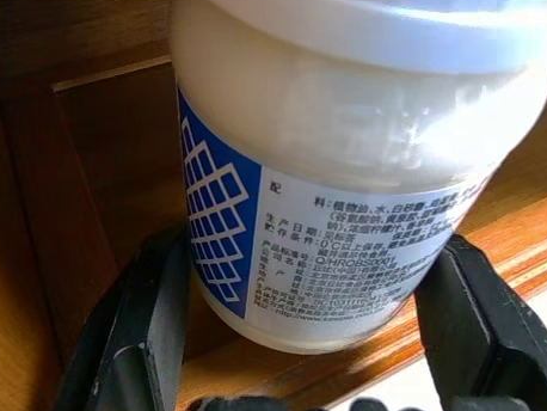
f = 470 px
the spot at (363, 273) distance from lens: 7.6 cm
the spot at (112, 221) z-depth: 14.1 cm
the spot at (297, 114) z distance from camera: 5.8 cm
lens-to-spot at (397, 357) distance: 11.9 cm
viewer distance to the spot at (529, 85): 6.2 cm
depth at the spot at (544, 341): 7.1 cm
